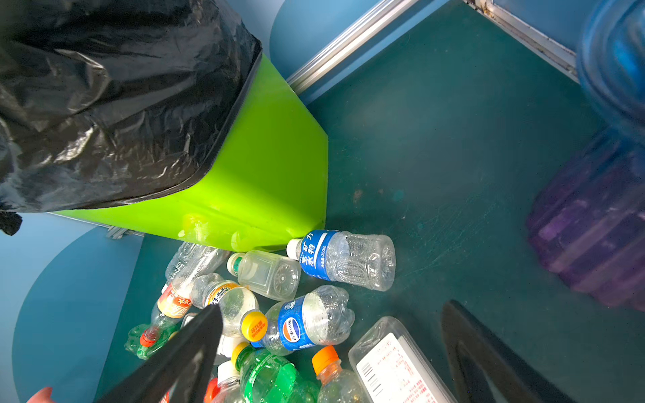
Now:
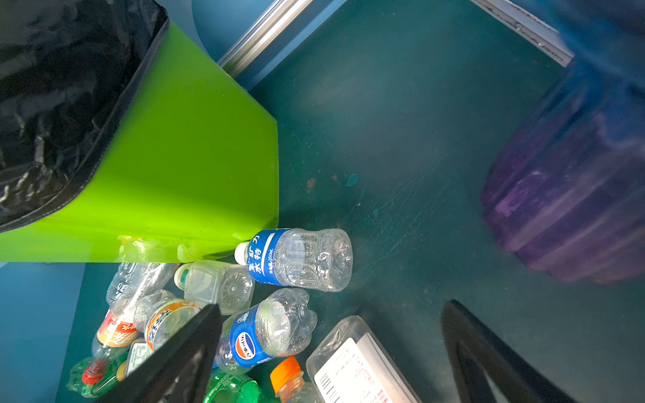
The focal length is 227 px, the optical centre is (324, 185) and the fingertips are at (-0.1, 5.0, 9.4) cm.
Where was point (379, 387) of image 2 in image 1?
[418, 378]
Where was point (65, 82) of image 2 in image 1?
[206, 97]
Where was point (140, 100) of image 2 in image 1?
[242, 111]
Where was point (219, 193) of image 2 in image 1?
[284, 192]
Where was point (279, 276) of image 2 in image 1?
[329, 270]
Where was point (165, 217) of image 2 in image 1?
[245, 206]
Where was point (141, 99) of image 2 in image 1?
[242, 110]
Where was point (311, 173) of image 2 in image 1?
[358, 185]
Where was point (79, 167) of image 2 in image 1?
[205, 158]
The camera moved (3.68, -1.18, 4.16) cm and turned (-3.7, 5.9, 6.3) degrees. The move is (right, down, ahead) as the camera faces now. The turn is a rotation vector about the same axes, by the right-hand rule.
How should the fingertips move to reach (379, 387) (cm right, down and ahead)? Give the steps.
Match in image 1: (418, 378)
Lens distortion: small
Without the rotation = (418, 378) rotated by (3.7, -5.9, -6.3) degrees = (406, 338)
Disparity in y = 338 - 387 = -49 px
Pixels from centre = 338 - 185 = 153 px
Depth = (focal length * move down - pixels from centre * move ahead) / disparity = (227 * (-1.18) - 153 * 4.16) / (-49) = (-267.86 - 636.48) / (-49) = -904.34 / (-49) = 18.5 cm
Right of the camera ≈ 4.5 cm
Down from the camera ≈ 15.5 cm
From the fingertips = (right, down, depth) - fingertips = (4.5, 15.5, 18.5) - (-0.1, 5.0, 9.4) = (4.6, 10.5, 9.1) cm
Between the fingers? no
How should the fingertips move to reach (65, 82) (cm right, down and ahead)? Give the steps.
Match in image 1: (206, 97)
Lens distortion: small
Without the rotation = (206, 97) rotated by (3.7, -5.9, -6.3) degrees = (160, 90)
Disparity in x = 160 - 65 = 95 px
Pixels from centre = 160 - 324 = -164 px
Depth = (focal length * move right - pixels from centre * move ahead) / disparity = (227 * 3.68 - (-164) * 4.16) / 95 = (835.36 - (-682.24)) / 95 = 1517.6 / 95 = 16.0 cm
Right of the camera ≈ -18.4 cm
Down from the camera ≈ -6.8 cm
From the fingertips = (right, down, depth) - fingertips = (-18.4, -6.8, 16.0) - (-0.1, 5.0, 9.4) = (-18.3, -11.8, 6.6) cm
Between the fingers? no
